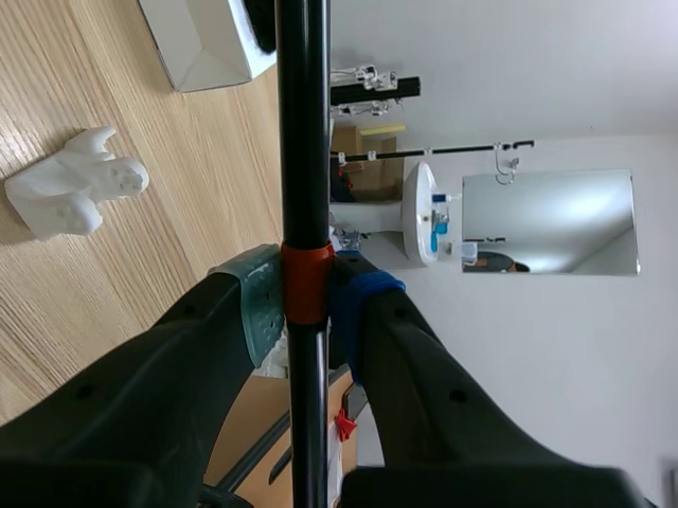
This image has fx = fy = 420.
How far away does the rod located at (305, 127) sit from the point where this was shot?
about 10.2cm
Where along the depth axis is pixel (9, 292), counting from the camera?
about 23.9cm
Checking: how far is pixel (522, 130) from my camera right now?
about 242.6cm
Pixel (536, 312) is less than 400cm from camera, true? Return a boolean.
true
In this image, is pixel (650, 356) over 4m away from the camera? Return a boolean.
false
